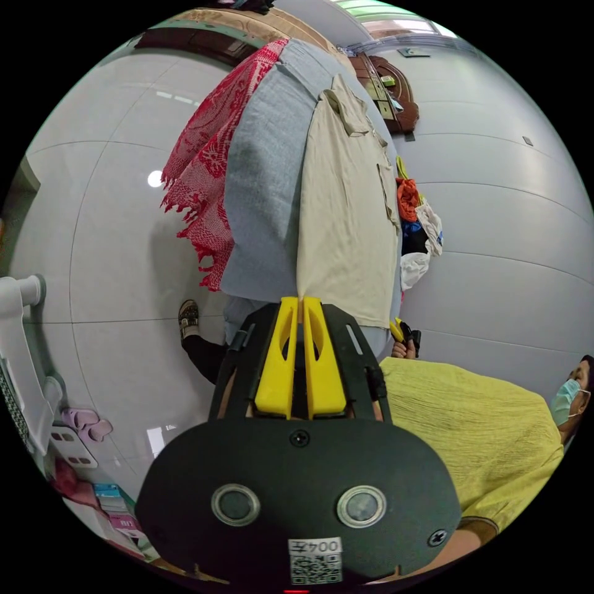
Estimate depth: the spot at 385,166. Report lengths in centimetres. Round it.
57 cm

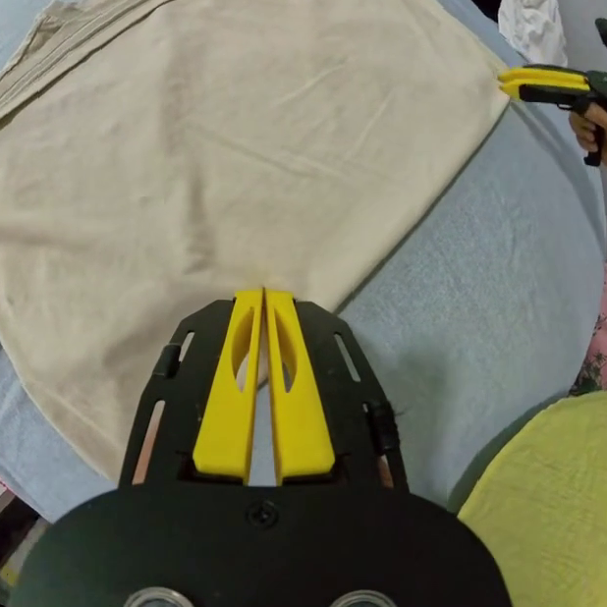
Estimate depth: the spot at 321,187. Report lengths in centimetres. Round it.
21 cm

